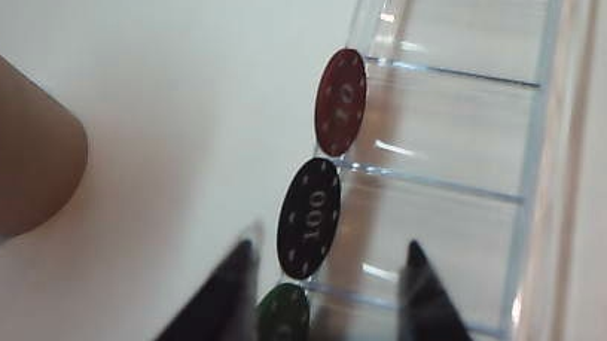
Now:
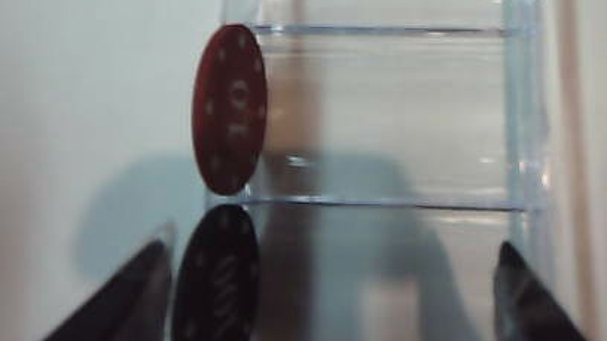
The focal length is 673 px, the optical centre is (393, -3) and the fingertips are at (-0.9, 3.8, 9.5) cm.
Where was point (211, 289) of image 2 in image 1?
[308, 204]
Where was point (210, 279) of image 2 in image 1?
[309, 197]
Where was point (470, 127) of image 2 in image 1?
[499, 147]
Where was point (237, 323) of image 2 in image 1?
[319, 240]
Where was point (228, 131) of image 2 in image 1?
[336, 112]
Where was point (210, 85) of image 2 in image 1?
[331, 78]
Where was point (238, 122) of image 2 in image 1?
[343, 111]
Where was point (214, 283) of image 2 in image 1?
[310, 202]
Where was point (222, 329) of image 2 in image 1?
[309, 236]
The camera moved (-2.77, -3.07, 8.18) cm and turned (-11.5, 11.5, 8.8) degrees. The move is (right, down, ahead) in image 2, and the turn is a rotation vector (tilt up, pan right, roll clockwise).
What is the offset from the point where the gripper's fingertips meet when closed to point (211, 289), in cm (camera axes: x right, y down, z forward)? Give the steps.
Same point in image 1: (308, 204)
Lens distortion: small
Corrected for the turn = (308, 204) rotated by (11.5, -11.5, -8.8) degrees = (195, 89)
Parallax in y = 89 − 289 = -200 px
Pixels from centre = 89 − (-3) = 92 px
Depth = (focal length × move down − pixels from centre × move ahead) / parallax = (673 × (-3.07) − 92 × 8.18) / (-200) = (-2066.11 − 752.56) / (-200) = -2818.67 / (-200) = 14.1 cm
Right of the camera = (x − centre x) × depth / focal length = (211 − 393) × 14.1 / 673 = -3.8 cm
Down from the camera = (y − centre y) × depth / focal length = (289 − (-3)) × 14.1 / 673 = 6.1 cm
From the fingertips = (right, down, depth) − fingertips = (-3.8, 6.1, 14.1) − (-0.9, 3.8, 9.5) = (-2.9, 2.3, 4.6) cm
Between the fingers? no
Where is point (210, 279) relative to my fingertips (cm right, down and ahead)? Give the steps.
Same point in image 1: (309, 197)
Lens distortion: small
Corrected for the turn = (309, 197) rotated by (11.5, -11.5, -8.8) degrees = (195, 83)
Parallax in y = 83 − 279 = -196 px
Pixels from centre = 83 − (-3) = 86 px
Depth = (focal length × move down − pixels from centre × move ahead) / parallax = (673 × (-3.07) − 86 × 8.18) / (-196) = (-2066.11 − 703.48) / (-196) = -2769.59 / (-196) = 14.1 cm
Right of the camera = (x − centre x) × depth / focal length = (210 − 393) × 14.1 / 673 = -3.8 cm
Down from the camera = (y − centre y) × depth / focal length = (279 − (-3)) × 14.1 / 673 = 5.9 cm
From the fingertips = (right, down, depth) − fingertips = (-3.8, 5.9, 14.1) − (-0.9, 3.8, 9.5) = (-2.9, 2.1, 4.6) cm
Between the fingers? no
